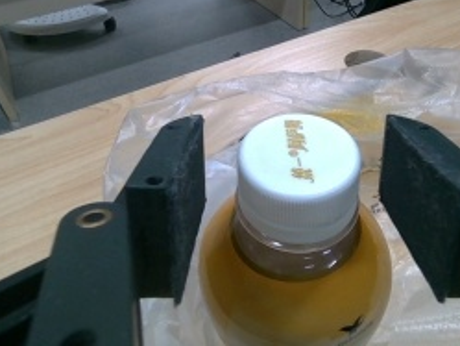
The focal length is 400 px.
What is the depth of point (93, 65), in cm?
158.1
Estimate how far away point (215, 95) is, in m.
0.26
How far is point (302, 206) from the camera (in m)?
0.09
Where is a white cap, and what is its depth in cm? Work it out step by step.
Pixel: (298, 158)
Edge pixels: (299, 115), (299, 243)
Size in the image = 243 − 115 = 128 px
Real size ≈ 3.2 cm
Depth = focal length × real size ÷ size in the image = 400 × 3.2 ÷ 128 = 10.0 cm
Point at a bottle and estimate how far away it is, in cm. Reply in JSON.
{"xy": [296, 272], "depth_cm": 10.1}
